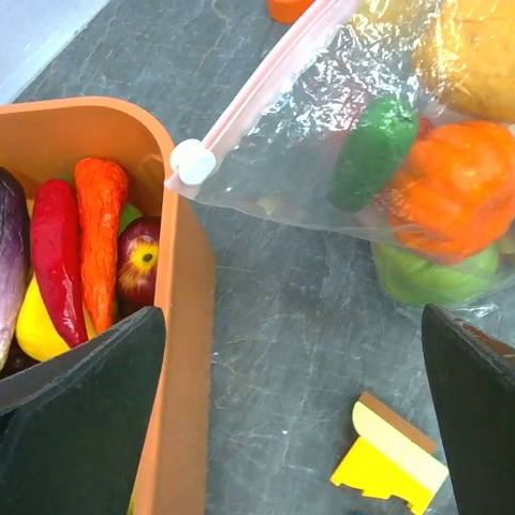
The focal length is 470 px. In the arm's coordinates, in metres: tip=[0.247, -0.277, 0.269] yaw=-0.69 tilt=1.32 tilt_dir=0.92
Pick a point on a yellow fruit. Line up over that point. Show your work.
Yellow fruit: pixel (42, 343)
Where the gripper would land: (339, 412)
Offset right in the image ≈ -0.211 m
Offset up in the image ≈ 0.041 m
Image right, in the arm's axes = (cos(yaw), sin(yaw)) = (cos(-0.69), sin(-0.69)) = (0.771, -0.637)
Image up, in the arm's axes = (-sin(yaw), cos(yaw)) = (0.637, 0.771)
Move = offset right × image right + offset up × image up = -0.211 × (0.771, -0.637) + 0.041 × (0.637, 0.771) = (-0.137, 0.166) m
Target = tip + move = (0.247, -0.277) + (-0.137, 0.166) = (0.110, -0.111) m
Distance to move = √((-0.137)² + 0.166²) = 0.215 m
Lined up already (within 0.02 m)? 0.215 ≥ 0.02, so no
